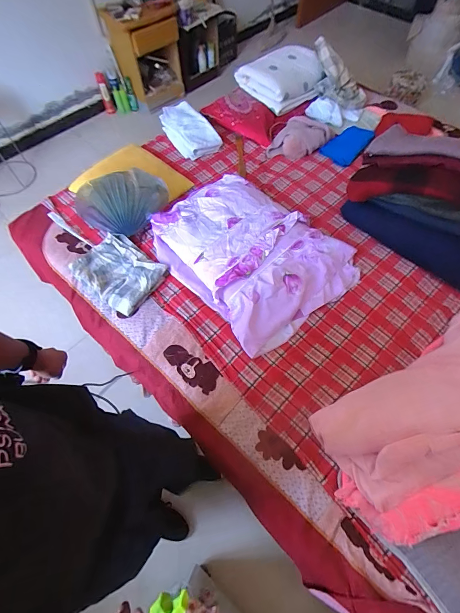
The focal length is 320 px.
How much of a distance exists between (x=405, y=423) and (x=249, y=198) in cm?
95.3

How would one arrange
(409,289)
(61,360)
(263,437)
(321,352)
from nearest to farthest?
(61,360), (263,437), (321,352), (409,289)

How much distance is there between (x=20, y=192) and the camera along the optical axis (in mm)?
2264

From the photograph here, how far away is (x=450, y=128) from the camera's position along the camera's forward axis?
64.80 inches

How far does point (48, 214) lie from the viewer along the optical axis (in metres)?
1.341

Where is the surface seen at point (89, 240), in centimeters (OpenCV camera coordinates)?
(-57.1, -26.9, 128.7)

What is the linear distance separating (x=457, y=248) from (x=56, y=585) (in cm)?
141.9

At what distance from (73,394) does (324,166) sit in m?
1.479

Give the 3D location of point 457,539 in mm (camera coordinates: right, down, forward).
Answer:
(540, 553, 753)

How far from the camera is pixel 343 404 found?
36.19 inches

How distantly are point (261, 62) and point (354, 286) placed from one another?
4.584 ft

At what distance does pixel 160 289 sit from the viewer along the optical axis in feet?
3.783

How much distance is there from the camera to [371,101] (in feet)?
5.794

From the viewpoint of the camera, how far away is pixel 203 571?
1.156 m

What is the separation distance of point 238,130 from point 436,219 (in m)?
1.073

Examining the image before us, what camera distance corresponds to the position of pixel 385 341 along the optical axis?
1.066 metres

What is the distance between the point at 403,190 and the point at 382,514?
1.031m

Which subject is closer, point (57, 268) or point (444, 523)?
point (444, 523)

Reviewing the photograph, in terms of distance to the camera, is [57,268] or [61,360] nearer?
[61,360]

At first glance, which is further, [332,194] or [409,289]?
[332,194]

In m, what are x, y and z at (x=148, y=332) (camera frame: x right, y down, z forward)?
(-0.280, 0.091, 1.089)

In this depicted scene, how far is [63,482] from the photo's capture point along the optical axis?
490 millimetres

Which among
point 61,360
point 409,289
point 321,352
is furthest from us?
point 409,289
